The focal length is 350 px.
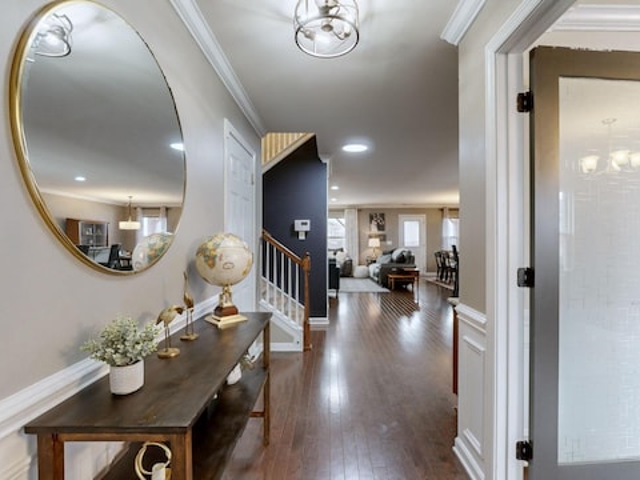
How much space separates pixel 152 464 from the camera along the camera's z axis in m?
1.22

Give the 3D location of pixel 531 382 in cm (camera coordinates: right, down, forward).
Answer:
(93, 62, 152)

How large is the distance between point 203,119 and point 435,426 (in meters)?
2.40

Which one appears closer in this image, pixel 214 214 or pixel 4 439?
pixel 4 439

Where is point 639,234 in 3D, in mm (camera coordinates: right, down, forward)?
(1476, -28, 1584)

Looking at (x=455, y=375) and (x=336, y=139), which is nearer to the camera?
(x=455, y=375)

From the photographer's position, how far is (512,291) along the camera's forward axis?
1524 millimetres

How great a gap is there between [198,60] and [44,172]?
4.34ft

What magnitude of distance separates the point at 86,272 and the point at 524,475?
2198 mm

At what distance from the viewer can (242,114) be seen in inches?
116

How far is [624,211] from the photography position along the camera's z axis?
1.58 meters

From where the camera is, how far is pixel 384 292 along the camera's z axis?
8.08m

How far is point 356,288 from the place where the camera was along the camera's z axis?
870 centimetres

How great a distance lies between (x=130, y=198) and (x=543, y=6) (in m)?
1.70

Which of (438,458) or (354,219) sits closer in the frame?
(438,458)

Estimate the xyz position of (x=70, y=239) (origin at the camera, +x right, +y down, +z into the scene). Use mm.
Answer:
(-737, -2, 1060)

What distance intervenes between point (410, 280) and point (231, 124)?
6.53m

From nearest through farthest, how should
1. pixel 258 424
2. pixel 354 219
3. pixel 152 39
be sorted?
1. pixel 152 39
2. pixel 258 424
3. pixel 354 219

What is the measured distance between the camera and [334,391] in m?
2.82

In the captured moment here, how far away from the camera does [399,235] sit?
11.9 m

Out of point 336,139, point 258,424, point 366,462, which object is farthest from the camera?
point 336,139

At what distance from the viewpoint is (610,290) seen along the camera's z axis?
1.58 metres

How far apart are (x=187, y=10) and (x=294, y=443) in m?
2.42
